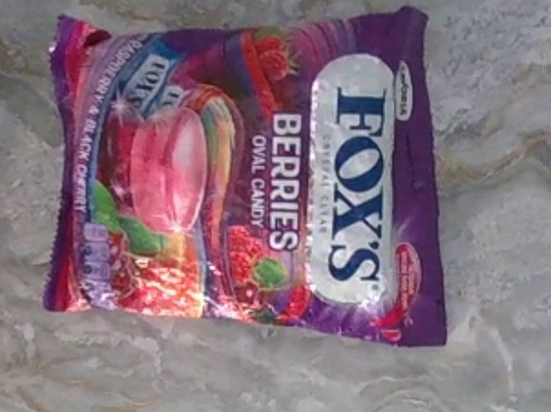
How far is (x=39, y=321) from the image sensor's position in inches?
13.06

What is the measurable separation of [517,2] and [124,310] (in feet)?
0.705

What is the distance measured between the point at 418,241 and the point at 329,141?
0.056m

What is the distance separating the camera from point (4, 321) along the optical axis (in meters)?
0.335

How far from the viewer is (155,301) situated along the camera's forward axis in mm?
301

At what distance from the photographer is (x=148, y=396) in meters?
0.319

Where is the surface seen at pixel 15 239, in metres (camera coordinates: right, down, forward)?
(-0.125, 0.016, 0.337)

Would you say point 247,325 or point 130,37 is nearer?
point 130,37

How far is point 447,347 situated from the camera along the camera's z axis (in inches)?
11.58

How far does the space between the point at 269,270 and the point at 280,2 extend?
121mm

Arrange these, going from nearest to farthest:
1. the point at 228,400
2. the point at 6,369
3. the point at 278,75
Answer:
the point at 278,75 → the point at 228,400 → the point at 6,369

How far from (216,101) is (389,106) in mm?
67

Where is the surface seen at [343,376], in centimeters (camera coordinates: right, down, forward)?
(2.9, 7.3, 30.2)

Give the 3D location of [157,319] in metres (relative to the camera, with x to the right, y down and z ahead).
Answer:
(-0.053, 0.052, 0.320)

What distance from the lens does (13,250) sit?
0.337 metres

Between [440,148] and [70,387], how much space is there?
0.199m

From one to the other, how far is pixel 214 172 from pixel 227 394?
0.335 feet

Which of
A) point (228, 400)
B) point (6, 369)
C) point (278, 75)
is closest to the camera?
point (278, 75)

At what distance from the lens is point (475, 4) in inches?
11.87

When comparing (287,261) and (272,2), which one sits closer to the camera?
(287,261)

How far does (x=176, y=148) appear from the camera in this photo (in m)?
0.278

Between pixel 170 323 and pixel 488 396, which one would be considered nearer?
pixel 488 396

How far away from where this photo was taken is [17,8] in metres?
0.345
